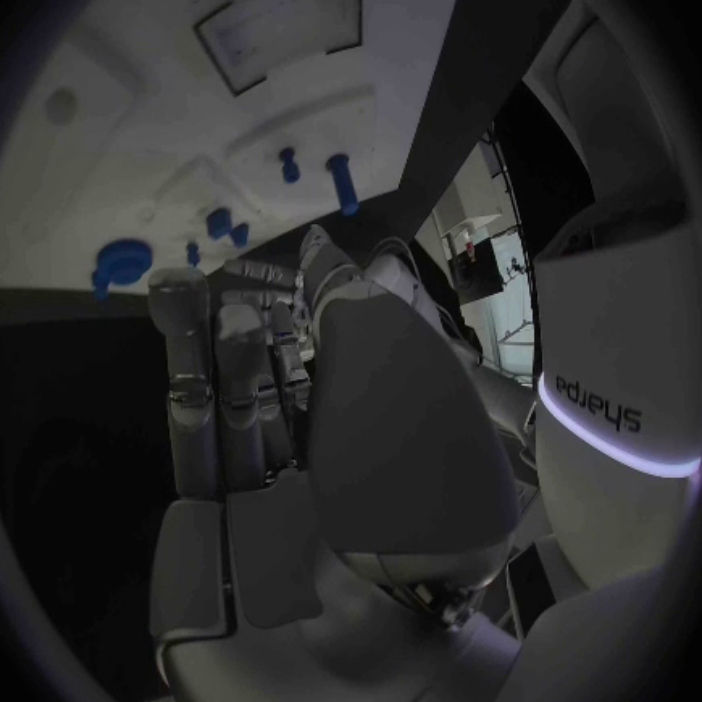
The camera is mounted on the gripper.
### Hey, which is nearer the camera, the spot at pixel (207, 171) or the spot at pixel (399, 155)?
The spot at pixel (207, 171)

### distance from camera to the spot at pixel (428, 262)? A rough figure will do.
143 cm

### What distance separates the spot at pixel (347, 118) from the camera? A rough figure will do.
12 cm

### How far apart are the spot at pixel (347, 118) and the spot at pixel (428, 262) in real space, point to point? A rough figure will do.
147 cm

### Does the spot at pixel (497, 389) lie beyond 70 cm of the camera?
Nope

